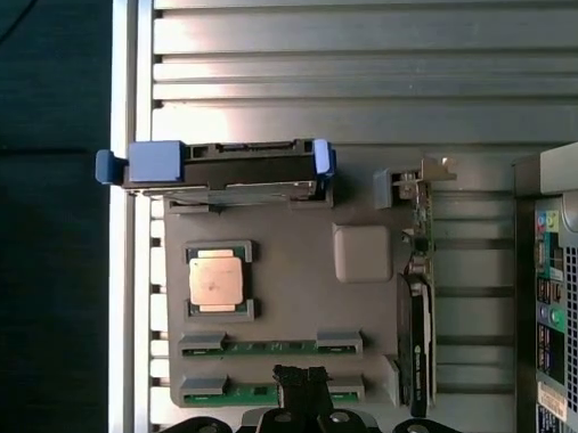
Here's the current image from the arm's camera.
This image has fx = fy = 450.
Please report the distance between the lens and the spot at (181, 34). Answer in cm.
38.9
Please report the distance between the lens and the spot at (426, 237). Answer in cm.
29.7
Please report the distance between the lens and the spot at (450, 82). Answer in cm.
37.7
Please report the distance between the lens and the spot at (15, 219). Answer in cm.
126.9
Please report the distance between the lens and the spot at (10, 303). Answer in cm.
126.4
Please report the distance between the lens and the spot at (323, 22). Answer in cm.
38.3
